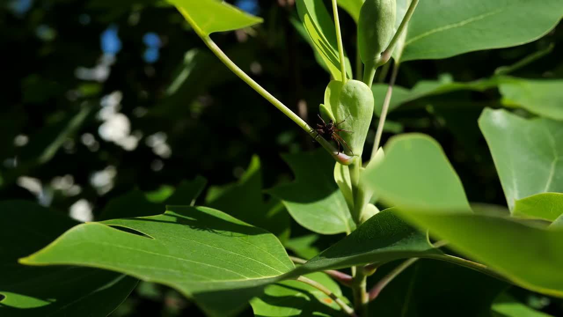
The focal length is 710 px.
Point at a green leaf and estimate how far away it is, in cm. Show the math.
Position in the image: (373, 244)
Opposite edges: (290, 273), (423, 233)
Apparent size = sqrt((423 - 290)^2 + (273 - 233)^2) = 139 px
Physical size: about 3.7 cm
Distance from the camera = focal length * physical size / apparent size = 710 * 3.7 / 139 = 18.9 cm
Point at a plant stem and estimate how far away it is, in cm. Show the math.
Position in the image: (265, 93)
Opposite edges: (180, 10), (348, 164)
Apparent size = sqrt((348 - 180)^2 + (164 - 10)^2) = 228 px
Physical size: about 6.3 cm
Distance from the camera = focal length * physical size / apparent size = 710 * 6.3 / 228 = 19.6 cm
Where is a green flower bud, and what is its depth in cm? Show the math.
Position in the image: (351, 112)
Opposite edges: (346, 82), (356, 155)
Apparent size = sqrt((356 - 346)^2 + (155 - 82)^2) = 74 px
Physical size: about 2.1 cm
Distance from the camera = focal length * physical size / apparent size = 710 * 2.1 / 74 = 20.1 cm
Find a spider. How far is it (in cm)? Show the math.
Position in the image: (332, 132)
Opposite edges: (317, 116), (353, 152)
Apparent size = sqrt((353 - 317)^2 + (152 - 116)^2) = 51 px
Physical size: about 1.5 cm
Distance from the camera = focal length * physical size / apparent size = 710 * 1.5 / 51 = 20.9 cm
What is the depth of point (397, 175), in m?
0.137
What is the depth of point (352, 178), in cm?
21.4
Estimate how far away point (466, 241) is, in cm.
13.8
